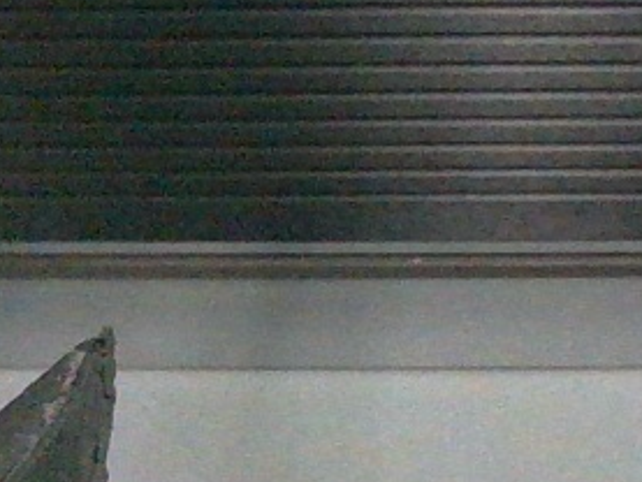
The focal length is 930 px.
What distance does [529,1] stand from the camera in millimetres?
623

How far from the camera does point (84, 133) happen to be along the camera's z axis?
69.9cm

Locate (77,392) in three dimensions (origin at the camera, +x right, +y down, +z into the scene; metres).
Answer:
(-0.023, 0.014, 0.093)

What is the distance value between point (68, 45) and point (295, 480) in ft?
1.32

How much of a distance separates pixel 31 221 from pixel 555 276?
0.42 metres

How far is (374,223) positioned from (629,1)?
0.26 m

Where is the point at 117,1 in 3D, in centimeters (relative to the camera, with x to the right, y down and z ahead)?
(-14.0, -16.6, 64.1)

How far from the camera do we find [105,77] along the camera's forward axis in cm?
67.5

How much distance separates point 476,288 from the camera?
2.556 ft

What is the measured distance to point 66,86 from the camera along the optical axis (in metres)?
0.68

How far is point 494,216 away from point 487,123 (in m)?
0.08

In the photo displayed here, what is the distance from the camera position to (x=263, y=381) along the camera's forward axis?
864 millimetres

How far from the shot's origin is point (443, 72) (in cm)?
66.3

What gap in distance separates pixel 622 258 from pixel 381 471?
0.896 ft

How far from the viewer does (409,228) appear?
73.0cm

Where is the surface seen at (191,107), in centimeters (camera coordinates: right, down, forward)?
(-9.3, -9.7, 67.9)

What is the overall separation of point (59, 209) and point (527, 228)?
0.36 metres

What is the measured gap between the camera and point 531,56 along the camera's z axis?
0.65m
